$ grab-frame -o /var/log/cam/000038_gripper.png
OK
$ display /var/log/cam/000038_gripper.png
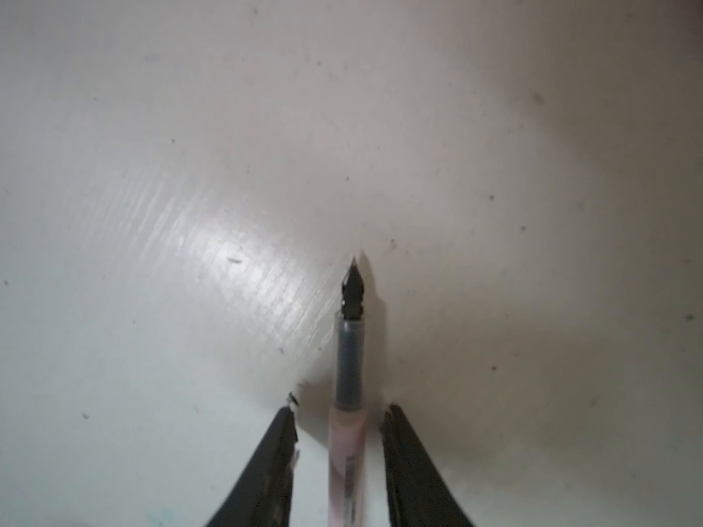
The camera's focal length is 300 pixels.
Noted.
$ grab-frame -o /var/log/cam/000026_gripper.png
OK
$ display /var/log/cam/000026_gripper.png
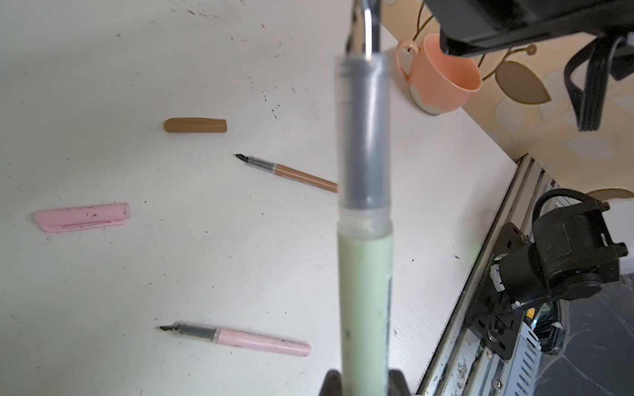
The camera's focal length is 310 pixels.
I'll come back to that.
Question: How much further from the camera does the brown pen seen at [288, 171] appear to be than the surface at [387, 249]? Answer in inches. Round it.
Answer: 12 in.

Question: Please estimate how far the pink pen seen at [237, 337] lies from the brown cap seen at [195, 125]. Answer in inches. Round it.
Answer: 8 in.

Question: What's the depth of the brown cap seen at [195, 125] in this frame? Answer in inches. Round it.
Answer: 14 in.

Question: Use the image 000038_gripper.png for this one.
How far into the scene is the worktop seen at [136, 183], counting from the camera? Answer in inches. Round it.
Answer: 3 in.

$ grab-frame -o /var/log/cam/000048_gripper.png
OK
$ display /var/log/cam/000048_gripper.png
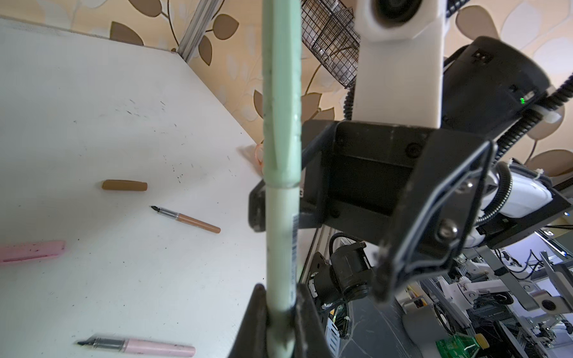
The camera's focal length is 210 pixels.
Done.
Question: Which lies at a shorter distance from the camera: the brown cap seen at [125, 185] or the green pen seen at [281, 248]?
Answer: The green pen.

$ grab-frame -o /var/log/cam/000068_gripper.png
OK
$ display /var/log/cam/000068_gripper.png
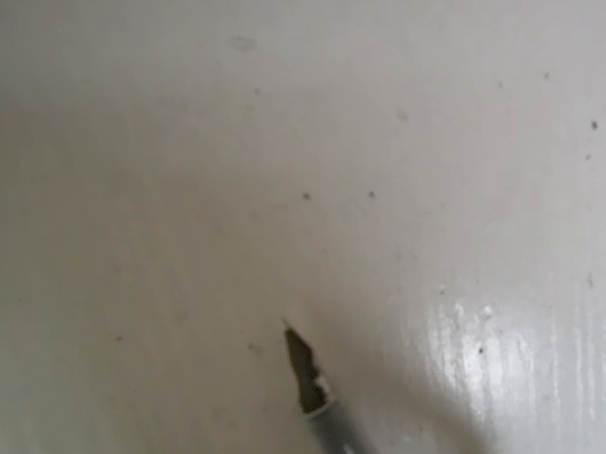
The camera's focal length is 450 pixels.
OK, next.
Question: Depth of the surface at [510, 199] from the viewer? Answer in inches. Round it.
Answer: 3 in.

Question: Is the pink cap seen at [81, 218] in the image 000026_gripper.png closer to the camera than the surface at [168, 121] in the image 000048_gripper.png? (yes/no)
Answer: Yes.

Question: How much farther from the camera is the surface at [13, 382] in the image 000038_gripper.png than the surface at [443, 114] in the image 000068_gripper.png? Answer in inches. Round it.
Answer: 1 in.

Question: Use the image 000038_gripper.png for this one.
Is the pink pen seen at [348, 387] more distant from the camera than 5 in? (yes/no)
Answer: No.

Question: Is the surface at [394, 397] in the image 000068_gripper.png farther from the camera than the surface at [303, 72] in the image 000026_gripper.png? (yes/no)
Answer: No.

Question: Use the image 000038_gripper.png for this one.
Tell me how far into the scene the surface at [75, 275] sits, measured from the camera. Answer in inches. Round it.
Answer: 4 in.

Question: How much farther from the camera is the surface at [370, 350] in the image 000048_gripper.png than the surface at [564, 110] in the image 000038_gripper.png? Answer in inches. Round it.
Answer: 17 in.

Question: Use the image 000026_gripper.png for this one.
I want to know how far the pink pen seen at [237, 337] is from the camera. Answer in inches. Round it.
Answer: 11 in.

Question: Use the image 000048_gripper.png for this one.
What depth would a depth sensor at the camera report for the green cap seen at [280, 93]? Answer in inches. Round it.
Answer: 2 in.

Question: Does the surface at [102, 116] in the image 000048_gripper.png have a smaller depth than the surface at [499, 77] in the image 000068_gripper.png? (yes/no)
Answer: No.

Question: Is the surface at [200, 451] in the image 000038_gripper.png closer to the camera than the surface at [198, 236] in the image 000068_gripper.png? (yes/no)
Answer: No.

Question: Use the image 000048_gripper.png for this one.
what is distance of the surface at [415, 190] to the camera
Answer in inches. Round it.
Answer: 3 in.

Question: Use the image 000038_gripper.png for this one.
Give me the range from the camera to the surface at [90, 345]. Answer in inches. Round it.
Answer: 4 in.

